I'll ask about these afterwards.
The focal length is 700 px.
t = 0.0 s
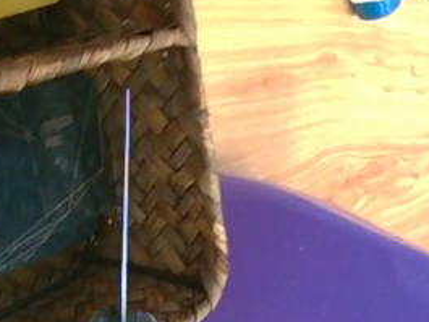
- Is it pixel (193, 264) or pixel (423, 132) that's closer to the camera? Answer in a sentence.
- Between pixel (193, 264) and pixel (423, 132), the lens is nearest to pixel (193, 264).
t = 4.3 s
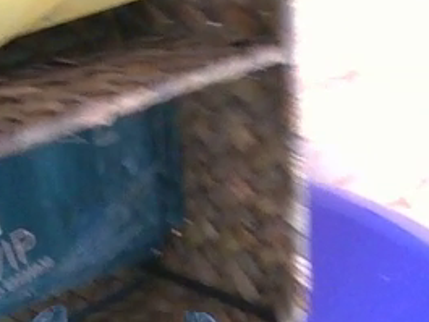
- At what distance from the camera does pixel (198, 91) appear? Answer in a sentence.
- Pixel (198, 91) has a depth from the camera of 23.8 cm.
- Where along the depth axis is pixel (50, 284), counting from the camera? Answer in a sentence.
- The camera sees pixel (50, 284) at a depth of 22.1 cm.
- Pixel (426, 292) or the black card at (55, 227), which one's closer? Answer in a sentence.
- Between the black card at (55, 227) and pixel (426, 292), the one that comes first in depth is the black card at (55, 227).
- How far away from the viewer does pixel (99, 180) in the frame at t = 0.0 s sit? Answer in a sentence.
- Pixel (99, 180) in the frame at t = 0.0 s lies at roughly 27.1 cm from the camera.
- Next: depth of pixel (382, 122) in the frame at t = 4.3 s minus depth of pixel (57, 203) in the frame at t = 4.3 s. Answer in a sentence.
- Pixel (382, 122) in the frame at t = 4.3 s is more remote from the camera than pixel (57, 203) in the frame at t = 4.3 s by 18.2 cm.
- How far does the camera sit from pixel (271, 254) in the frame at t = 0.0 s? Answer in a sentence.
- The camera sees pixel (271, 254) in the frame at t = 0.0 s at a depth of 29.8 cm.
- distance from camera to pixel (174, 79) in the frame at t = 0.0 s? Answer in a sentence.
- The distance from the camera to pixel (174, 79) in the frame at t = 0.0 s is 24.1 cm.
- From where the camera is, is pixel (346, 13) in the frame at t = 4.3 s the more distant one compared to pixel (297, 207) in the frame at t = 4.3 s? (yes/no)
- Yes
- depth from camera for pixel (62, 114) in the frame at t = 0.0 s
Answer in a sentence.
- The camera depth at pixel (62, 114) in the frame at t = 0.0 s is 25.5 cm.
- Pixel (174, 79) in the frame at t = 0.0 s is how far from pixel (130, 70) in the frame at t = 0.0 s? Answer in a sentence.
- distance from pixel (130, 70) in the frame at t = 0.0 s to pixel (174, 79) in the frame at t = 0.0 s is roughly 2.3 cm
